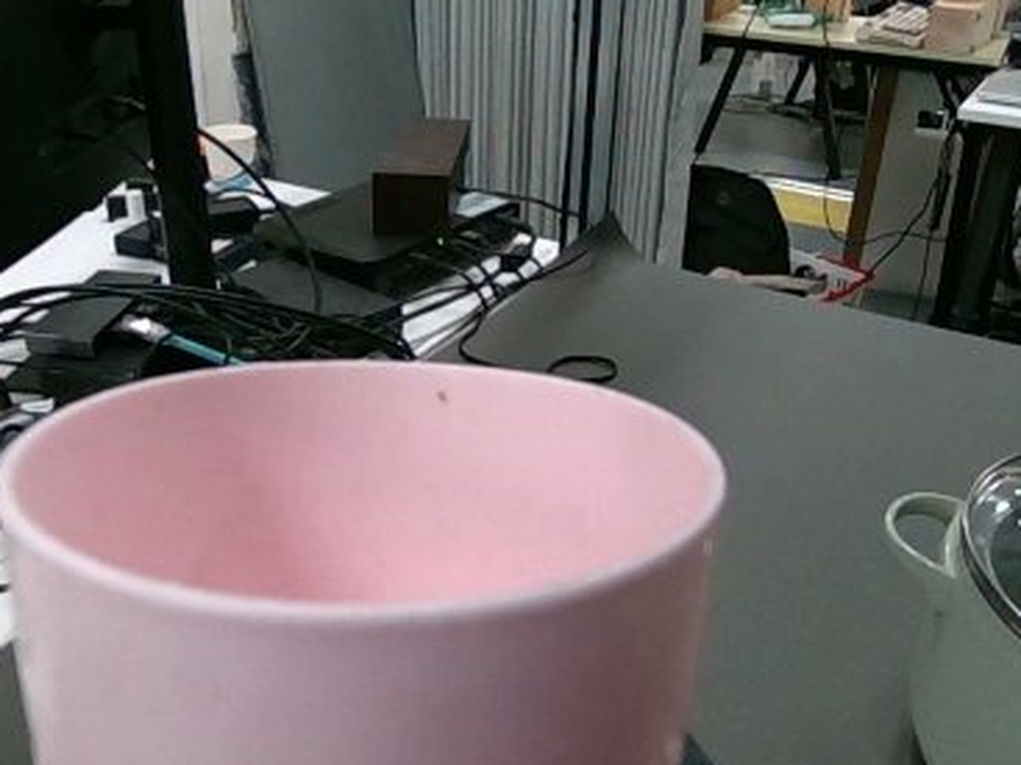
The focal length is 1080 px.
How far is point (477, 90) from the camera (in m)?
2.52
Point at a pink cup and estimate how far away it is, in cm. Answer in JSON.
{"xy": [357, 613], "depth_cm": 8.0}
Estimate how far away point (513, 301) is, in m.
1.09
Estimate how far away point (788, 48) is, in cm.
240.8
